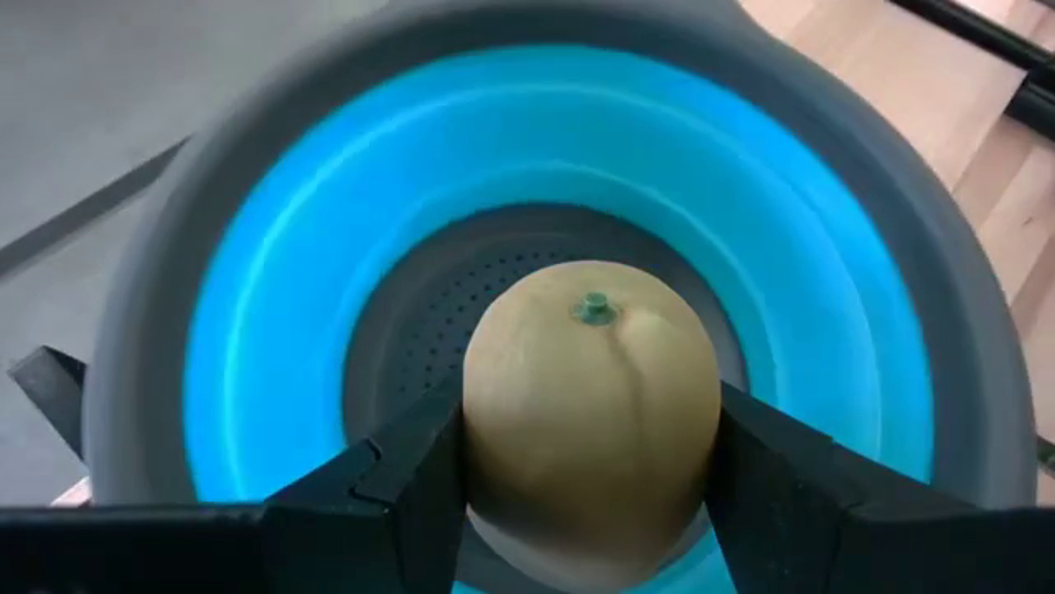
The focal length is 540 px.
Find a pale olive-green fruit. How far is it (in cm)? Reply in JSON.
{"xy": [589, 411], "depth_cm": 7.8}
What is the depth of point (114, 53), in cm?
151.1
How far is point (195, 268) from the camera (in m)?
0.125
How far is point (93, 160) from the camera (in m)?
1.366
